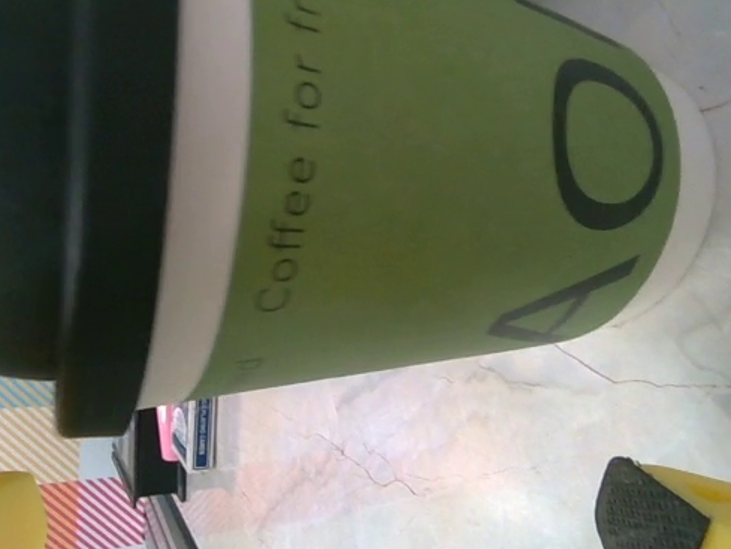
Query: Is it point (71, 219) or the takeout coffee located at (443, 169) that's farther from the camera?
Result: The takeout coffee located at (443, 169).
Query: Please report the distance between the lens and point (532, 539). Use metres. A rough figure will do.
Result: 0.15 metres.
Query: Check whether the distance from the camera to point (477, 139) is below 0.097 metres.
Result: Yes.
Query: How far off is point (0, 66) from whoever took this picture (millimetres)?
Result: 51 millimetres.
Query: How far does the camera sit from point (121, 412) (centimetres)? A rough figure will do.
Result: 7 centimetres.
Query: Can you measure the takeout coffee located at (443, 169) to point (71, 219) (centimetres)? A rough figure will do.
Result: 4 centimetres.
